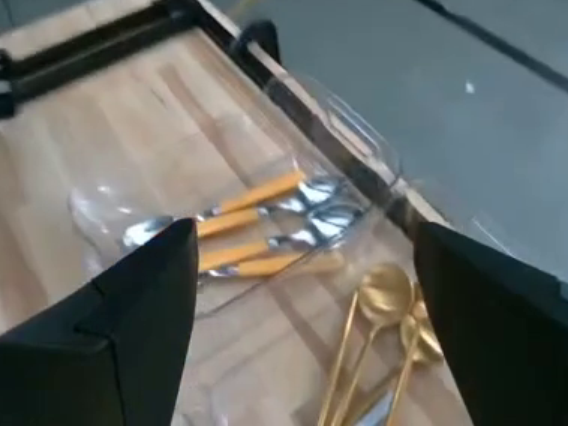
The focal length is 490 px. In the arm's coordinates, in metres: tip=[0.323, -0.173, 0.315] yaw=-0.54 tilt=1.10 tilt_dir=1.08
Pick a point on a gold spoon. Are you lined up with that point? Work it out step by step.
Gold spoon: at (385, 291)
Where the gripper would land if lowered straight down: below the picture
Gap right in the picture ≈ 0.058 m
Gap up in the picture ≈ 0.136 m
Picture right, in the arm's axes = (cos(yaw), sin(yaw)) = (cos(-0.54), sin(-0.54)) = (0.858, -0.514)
Picture up, in the arm's axes = (-sin(yaw), cos(yaw)) = (0.514, 0.858)
Move = gap right · picture right + gap up · picture up = 0.058 · (0.858, -0.514) + 0.136 · (0.514, 0.858) = (0.120, 0.087) m
Target = tip + move = (0.323, -0.173) + (0.120, 0.087) = (0.443, -0.086) m
Distance to move = √(0.120² + 0.087²) = 0.148 m
Lined up (within 0.02 m)? 0.148 ≥ 0.02, so no
